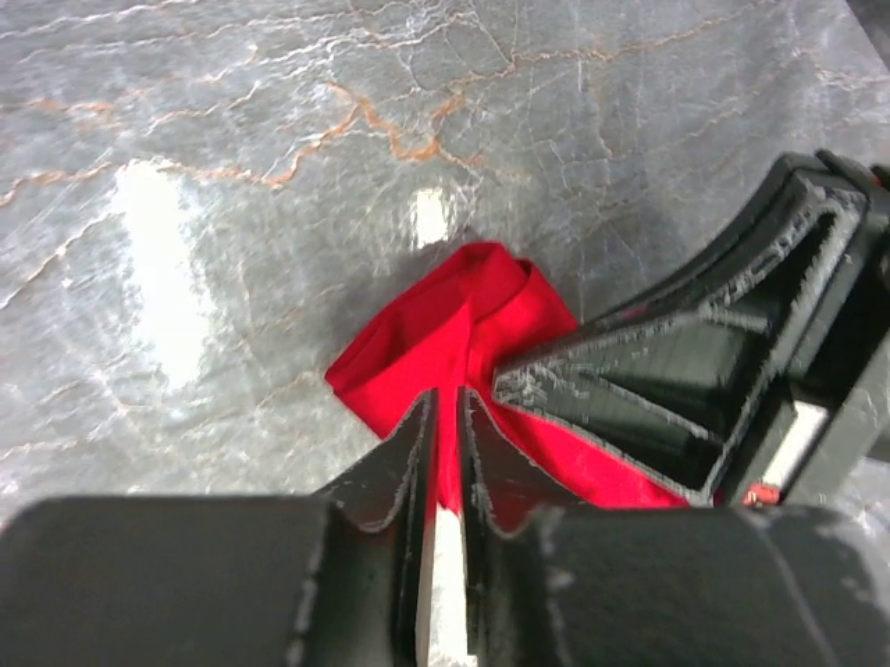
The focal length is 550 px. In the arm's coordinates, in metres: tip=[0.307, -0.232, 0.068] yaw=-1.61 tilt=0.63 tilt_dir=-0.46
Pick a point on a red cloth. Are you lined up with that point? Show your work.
Red cloth: at (487, 306)
Going straight down, the gripper lands at: (415, 358)
Error right in the image ≈ 0.027 m
Error up in the image ≈ 0.014 m
Image right, in the arm's axes = (cos(yaw), sin(yaw)) = (cos(-1.61), sin(-1.61)) = (-0.039, -0.999)
Image up, in the arm's axes = (-sin(yaw), cos(yaw)) = (0.999, -0.039)
Move = error right * image right + error up * image up = 0.027 * (-0.039, -0.999) + 0.014 * (0.999, -0.039) = (0.013, -0.028) m
New position = tip + move = (0.307, -0.232) + (0.013, -0.028) = (0.320, -0.260) m
Distance to move = sqrt(0.013^2 + (-0.028)^2) = 0.031 m
Lined up (within 0.02 m)? 0.031 >= 0.02, so no
